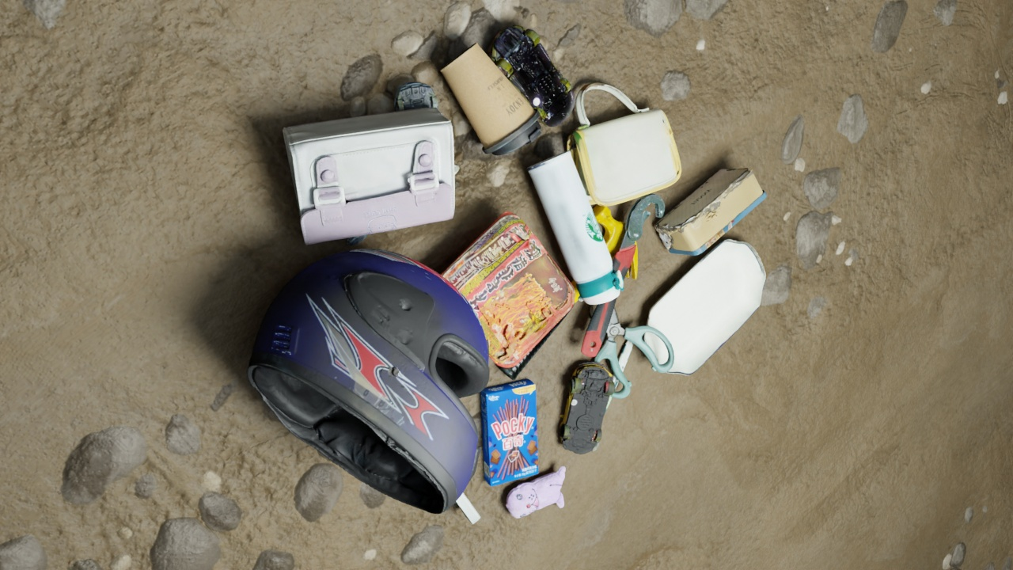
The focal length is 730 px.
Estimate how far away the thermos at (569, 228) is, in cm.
105.6
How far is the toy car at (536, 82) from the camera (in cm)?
101.3
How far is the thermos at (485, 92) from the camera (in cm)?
97.3
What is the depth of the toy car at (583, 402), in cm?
117.2
